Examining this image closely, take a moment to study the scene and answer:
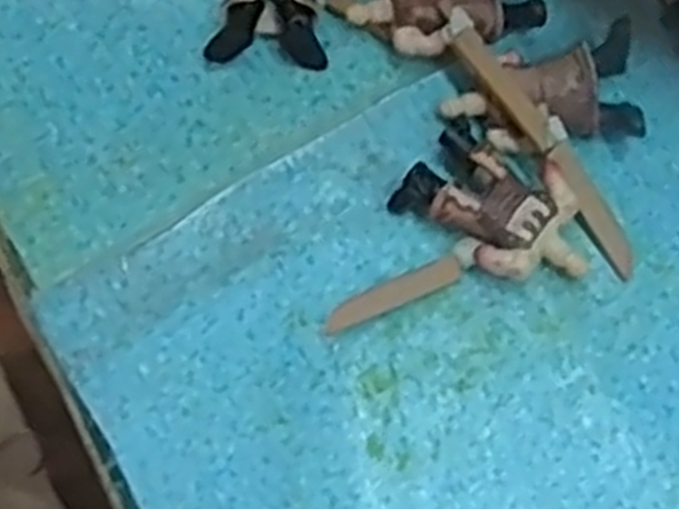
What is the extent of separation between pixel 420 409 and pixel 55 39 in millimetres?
173

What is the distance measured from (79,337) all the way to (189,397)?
1.48 inches

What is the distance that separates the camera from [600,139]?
1.078 feet

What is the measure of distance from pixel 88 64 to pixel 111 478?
13.6 cm

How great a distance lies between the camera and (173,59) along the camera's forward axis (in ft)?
1.140

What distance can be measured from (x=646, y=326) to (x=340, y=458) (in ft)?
0.326

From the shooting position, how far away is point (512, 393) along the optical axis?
0.303m

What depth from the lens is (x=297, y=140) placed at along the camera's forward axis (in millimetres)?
335

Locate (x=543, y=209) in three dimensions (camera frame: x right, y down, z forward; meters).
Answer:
(0.060, -0.013, 0.306)

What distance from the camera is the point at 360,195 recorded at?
326mm

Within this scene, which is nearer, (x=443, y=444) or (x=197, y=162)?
(x=443, y=444)

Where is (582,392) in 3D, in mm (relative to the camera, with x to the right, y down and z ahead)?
(71, 40, 302)

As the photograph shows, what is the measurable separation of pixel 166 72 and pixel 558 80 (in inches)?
5.02

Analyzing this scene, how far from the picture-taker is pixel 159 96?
34.3cm

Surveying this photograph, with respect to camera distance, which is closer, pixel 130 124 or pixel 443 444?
pixel 443 444

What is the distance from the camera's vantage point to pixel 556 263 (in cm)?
30.8

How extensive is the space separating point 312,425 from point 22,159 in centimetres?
12.6

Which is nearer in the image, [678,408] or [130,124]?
[678,408]

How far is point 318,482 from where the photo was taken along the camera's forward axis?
0.969 feet

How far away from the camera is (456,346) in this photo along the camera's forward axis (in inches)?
12.18

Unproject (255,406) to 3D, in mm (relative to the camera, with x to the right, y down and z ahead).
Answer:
(-24, 44, 305)
